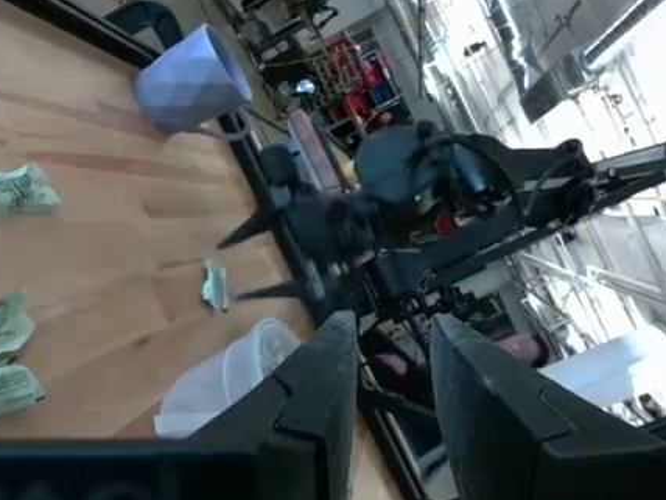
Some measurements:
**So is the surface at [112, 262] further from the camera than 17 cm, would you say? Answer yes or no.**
yes

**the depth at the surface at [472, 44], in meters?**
4.70 m.

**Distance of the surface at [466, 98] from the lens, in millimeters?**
Estimated at 4741 mm.

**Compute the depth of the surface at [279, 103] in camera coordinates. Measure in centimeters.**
It's 473 cm away.

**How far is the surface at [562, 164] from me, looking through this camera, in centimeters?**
54 cm from the camera.

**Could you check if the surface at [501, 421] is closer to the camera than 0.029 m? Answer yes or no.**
no

